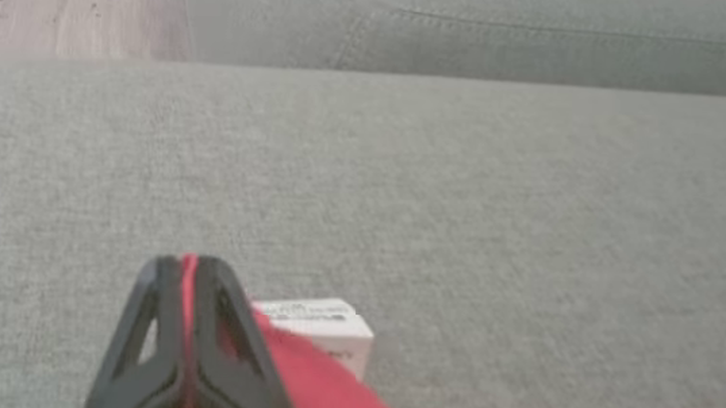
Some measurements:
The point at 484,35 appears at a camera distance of 0.469 m.
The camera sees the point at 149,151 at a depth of 0.207 m.
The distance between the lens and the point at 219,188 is 0.201 m.
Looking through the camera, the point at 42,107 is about 0.213 m away.
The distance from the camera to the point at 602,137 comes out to 0.298 m.
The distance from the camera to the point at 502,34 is 0.474 m.
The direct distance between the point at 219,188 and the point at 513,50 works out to 0.324 m.
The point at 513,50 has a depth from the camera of 0.478 m.
